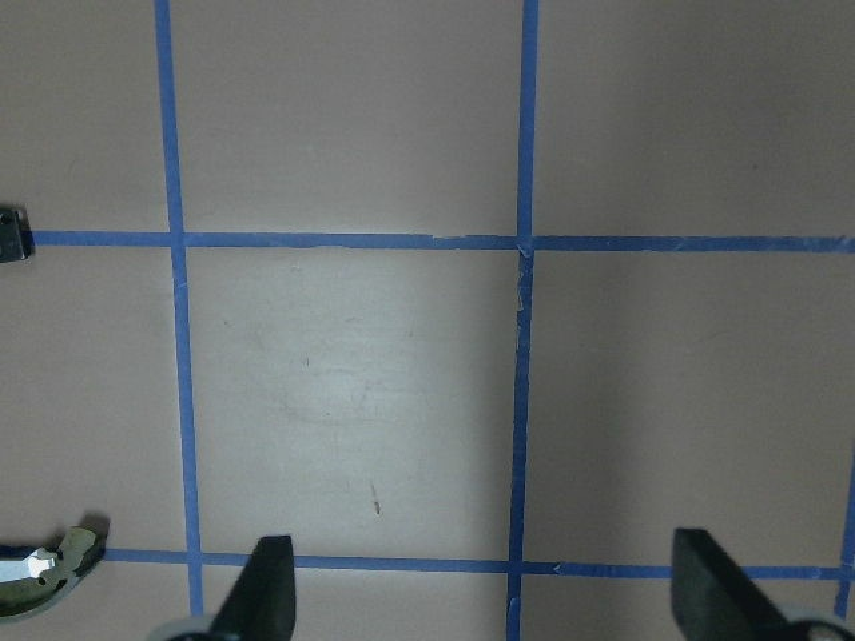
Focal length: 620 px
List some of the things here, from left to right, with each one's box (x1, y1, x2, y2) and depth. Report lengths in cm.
curved metal tool: [0, 527, 104, 624]; 45.3 cm
black plastic part: [0, 208, 29, 263]; 42.4 cm

